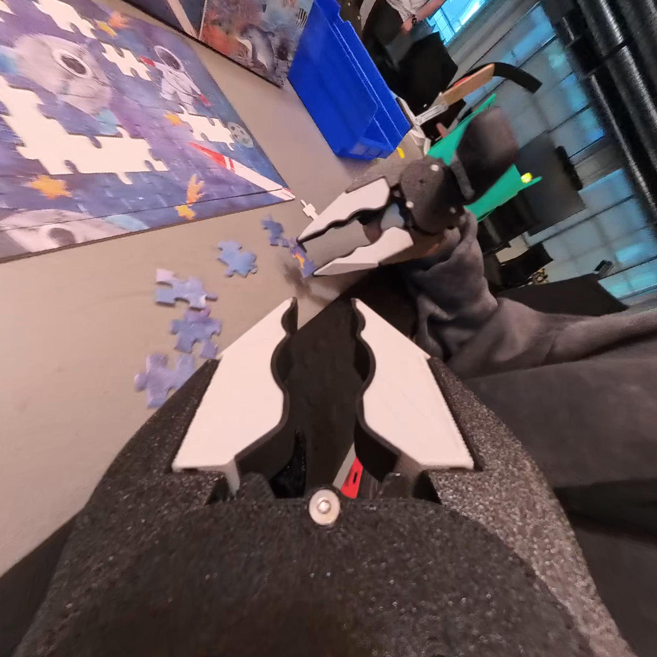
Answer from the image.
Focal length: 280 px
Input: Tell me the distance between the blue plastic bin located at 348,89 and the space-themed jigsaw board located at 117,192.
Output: 42.3 centimetres.
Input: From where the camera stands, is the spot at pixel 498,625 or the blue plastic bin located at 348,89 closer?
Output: The spot at pixel 498,625.
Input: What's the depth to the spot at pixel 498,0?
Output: 425.6 centimetres.
